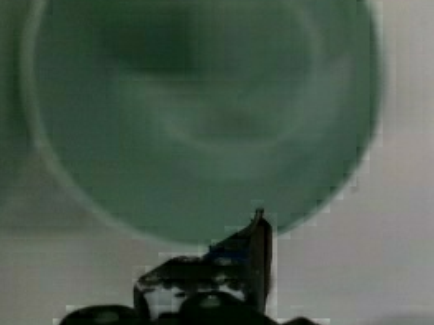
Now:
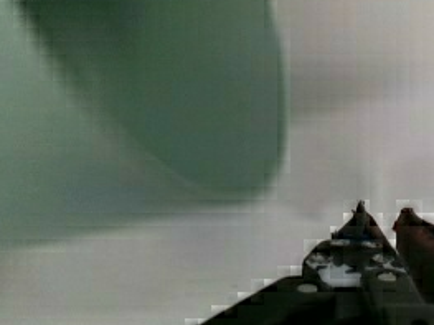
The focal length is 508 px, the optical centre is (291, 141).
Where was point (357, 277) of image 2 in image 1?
on the gripper
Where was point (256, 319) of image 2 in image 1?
on the gripper
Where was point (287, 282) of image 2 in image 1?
on the gripper
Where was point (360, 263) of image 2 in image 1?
on the gripper
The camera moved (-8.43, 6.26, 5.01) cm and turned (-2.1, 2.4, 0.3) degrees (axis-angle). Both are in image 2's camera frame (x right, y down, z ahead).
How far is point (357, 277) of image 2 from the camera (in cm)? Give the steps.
In image 1: it moves with the camera, so can't triangulate
Depth ~ 11.6 cm
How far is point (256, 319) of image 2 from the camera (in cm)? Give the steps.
In image 1: it moves with the camera, so can't triangulate
Depth ~ 9.7 cm
